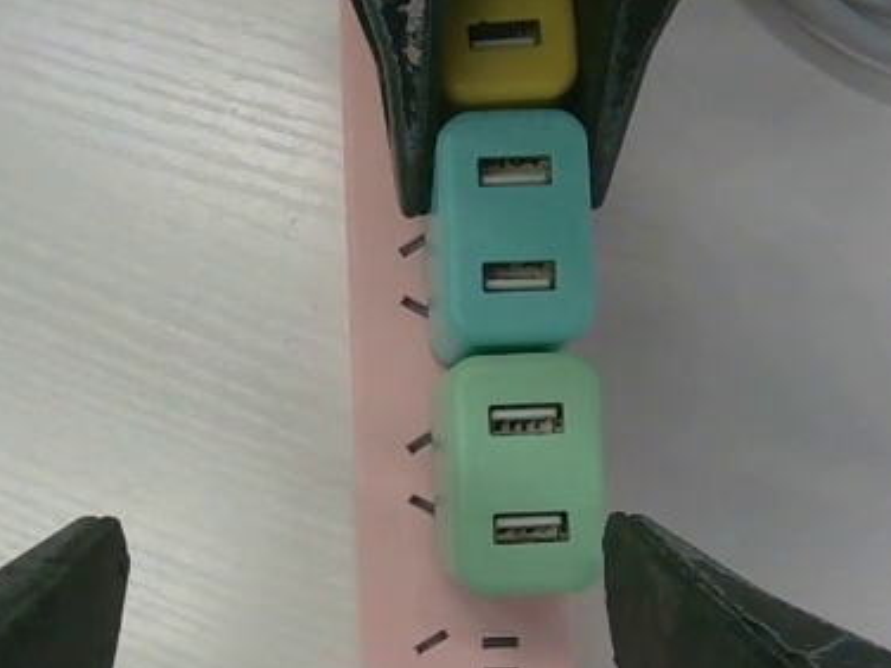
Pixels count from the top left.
1. What is the depth value of the teal USB plug @ <510, 247>?
1. 17.1 cm 2. 10.0 cm
1.
2. In this picture, how far from the camera is the yellow plug @ <510, 5>?
1. 10.4 cm 2. 17.5 cm 3. 29.5 cm 4. 6.1 cm
2.
3. Can you estimate how long the teal USB plug @ <510, 247> is?
1. 2.5 cm 2. 1.5 cm 3. 4.0 cm 4. 0.9 cm
3.
4. Can I get the width of the teal USB plug @ <510, 247>?
1. 4.3 cm 2. 10.3 cm 3. 6.6 cm 4. 2.7 cm
4.
5. Judging from the image, how far is the yellow plug @ <510, 5> from the teal USB plug @ <510, 247>?
1. 2.8 cm 2. 4.2 cm 3. 6.4 cm
2.
